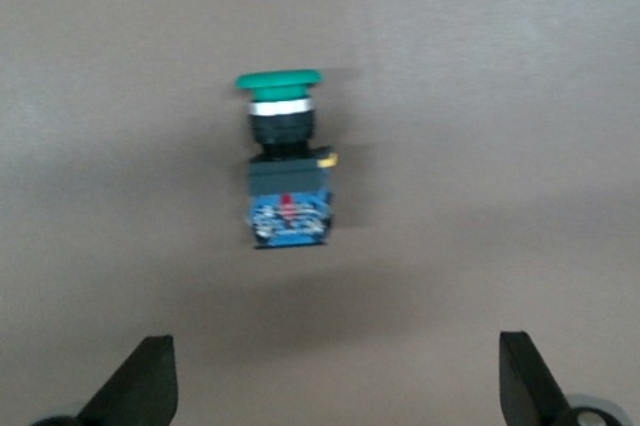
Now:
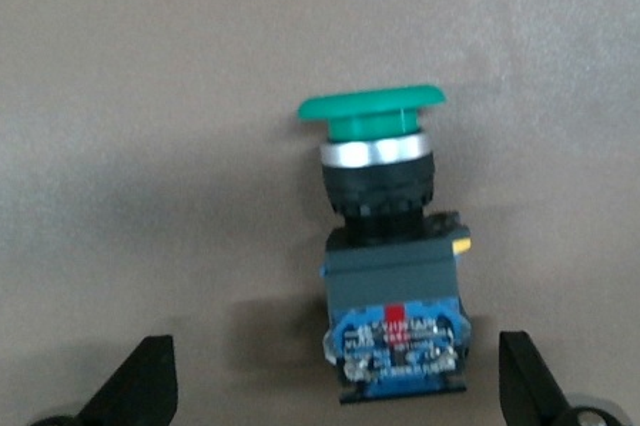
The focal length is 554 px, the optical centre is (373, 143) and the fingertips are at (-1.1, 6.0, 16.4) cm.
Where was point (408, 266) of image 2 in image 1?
[294, 173]
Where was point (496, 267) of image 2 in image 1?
[357, 180]
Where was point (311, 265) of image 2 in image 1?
[244, 175]
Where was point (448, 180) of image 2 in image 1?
[327, 127]
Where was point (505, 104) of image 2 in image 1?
[366, 82]
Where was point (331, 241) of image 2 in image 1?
[253, 159]
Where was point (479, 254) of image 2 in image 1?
[346, 172]
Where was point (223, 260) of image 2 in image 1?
[190, 170]
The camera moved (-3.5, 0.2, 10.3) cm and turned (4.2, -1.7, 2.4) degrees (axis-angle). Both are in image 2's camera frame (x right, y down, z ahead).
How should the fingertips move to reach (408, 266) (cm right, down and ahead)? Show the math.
In image 1: (294, 173)
Lens distortion: small
With the camera's turn undone = (294, 173) rotated by (-4.2, 1.7, -2.4) degrees = (312, 217)
Shift in x = 312 - 408 = -96 px
Pixels from centre = 312 - 373 = -61 px
Depth = (focal length * move right - pixels from centre * move ahead) / shift = (554 * (-3.5) - (-61) * 10.3) / (-96) = (-1939 - (-628.3)) / (-96) = -1310.7 / (-96) = 13.7 cm
Right of the camera = (x - centre x) * depth / focal length = (408 - 373) * 13.7 / 554 = 0.9 cm
Down from the camera = (y - centre y) * depth / focal length = (266 - 143) * 13.7 / 554 = 3.0 cm
Offset = (right, down, depth) - fingertips = (0.9, 3.0, 13.7) - (-1.1, 6.0, 16.4) = (2.0, -3.0, -2.7) cm
Would the fingertips close on that exact spot? no
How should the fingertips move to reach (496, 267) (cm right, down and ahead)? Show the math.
In image 1: (357, 180)
Lens distortion: small
With the camera's turn undone = (357, 180) rotated by (-4.2, 1.7, -2.4) degrees = (376, 221)
Shift in x = 376 - 496 = -120 px
Pixels from centre = 376 - 373 = 3 px
Depth = (focal length * move right - pixels from centre * move ahead) / shift = (554 * (-3.5) - 3 * 10.3) / (-120) = (-1939 - 30.9) / (-120) = -1969.9 / (-120) = 16.4 cm
Right of the camera = (x - centre x) * depth / focal length = (496 - 373) * 16.4 / 554 = 3.6 cm
Down from the camera = (y - centre y) * depth / focal length = (267 - 143) * 16.4 / 554 = 3.7 cm
Offset = (right, down, depth) - fingertips = (3.6, 3.7, 16.4) - (-1.1, 6.0, 16.4) = (4.7, -2.3, 0.0) cm
Would the fingertips close on that exact spot? no
